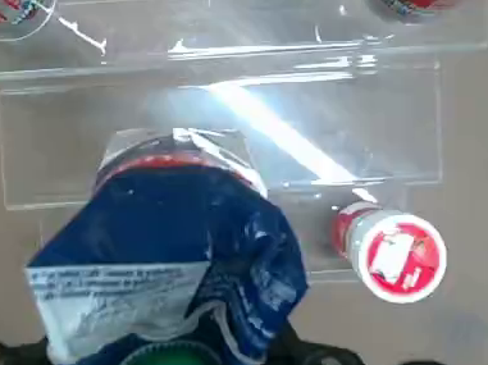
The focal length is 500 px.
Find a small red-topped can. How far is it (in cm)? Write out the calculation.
Position in the image: (395, 250)
Edges: (376, 295), (400, 211)
Span in pixels = sqrt((400 - 376)^2 + (295 - 211)^2) = 87 px
Real span: about 5.4 cm
Distance from the camera = focal length * real span / span in pixels = 500 * 5.4 / 87 = 31.0 cm
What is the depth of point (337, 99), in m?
0.33
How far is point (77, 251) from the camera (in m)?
0.10
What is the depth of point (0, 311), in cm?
41.8
